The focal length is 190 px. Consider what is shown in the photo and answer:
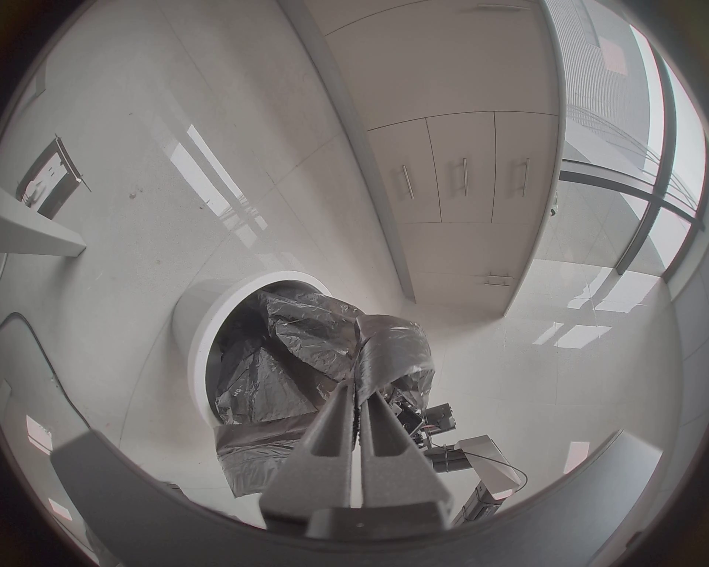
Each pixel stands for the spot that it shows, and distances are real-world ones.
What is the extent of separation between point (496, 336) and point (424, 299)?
58.5 centimetres

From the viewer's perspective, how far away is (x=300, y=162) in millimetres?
500

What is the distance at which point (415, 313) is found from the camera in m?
1.46

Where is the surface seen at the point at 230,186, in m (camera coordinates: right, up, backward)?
(-0.269, 0.213, -0.342)

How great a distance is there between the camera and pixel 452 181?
2.058 ft

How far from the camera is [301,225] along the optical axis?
1.773ft

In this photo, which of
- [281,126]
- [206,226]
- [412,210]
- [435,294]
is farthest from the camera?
[435,294]

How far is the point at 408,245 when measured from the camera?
1015mm

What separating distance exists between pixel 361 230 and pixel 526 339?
1.30 meters

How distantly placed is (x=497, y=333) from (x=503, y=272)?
1.636 feet

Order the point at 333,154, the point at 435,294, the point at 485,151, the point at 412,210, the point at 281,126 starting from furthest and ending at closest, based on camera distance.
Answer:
the point at 435,294
the point at 412,210
the point at 333,154
the point at 485,151
the point at 281,126

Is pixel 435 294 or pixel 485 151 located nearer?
pixel 485 151

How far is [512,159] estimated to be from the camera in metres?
0.45

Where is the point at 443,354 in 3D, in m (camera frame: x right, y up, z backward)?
(0.607, -0.476, -1.192)

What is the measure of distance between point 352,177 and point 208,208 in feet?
1.98

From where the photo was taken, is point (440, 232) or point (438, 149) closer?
point (438, 149)

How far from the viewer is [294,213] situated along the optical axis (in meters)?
0.51

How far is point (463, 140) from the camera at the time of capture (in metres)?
0.49

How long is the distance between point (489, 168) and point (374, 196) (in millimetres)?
527

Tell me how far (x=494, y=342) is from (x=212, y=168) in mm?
1598

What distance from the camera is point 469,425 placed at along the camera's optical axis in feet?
2.83

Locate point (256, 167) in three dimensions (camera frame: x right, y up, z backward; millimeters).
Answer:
(-237, 282, -387)
